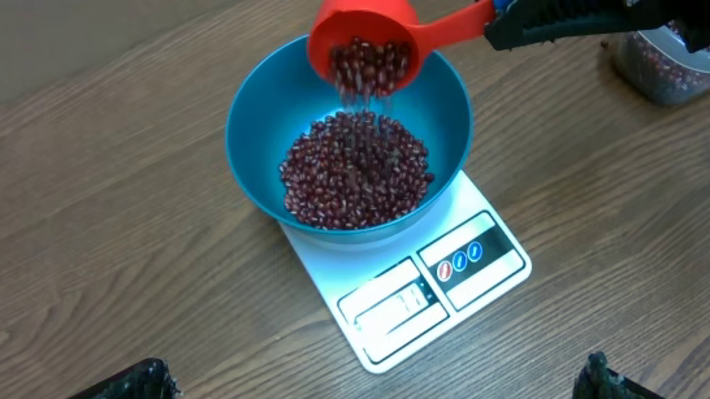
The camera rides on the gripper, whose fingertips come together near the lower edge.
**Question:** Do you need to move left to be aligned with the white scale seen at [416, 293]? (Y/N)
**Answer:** N

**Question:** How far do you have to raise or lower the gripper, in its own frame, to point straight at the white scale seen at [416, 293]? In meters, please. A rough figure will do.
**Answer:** 0.11 m down

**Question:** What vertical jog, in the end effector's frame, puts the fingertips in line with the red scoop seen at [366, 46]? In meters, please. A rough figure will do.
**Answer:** 0.06 m up

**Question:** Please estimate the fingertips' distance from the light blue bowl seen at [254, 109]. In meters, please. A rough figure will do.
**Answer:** 0.27 m

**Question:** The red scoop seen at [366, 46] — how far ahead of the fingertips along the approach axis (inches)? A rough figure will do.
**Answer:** 7 in

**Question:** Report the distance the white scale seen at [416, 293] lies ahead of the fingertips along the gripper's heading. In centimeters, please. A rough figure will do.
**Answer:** 20 cm

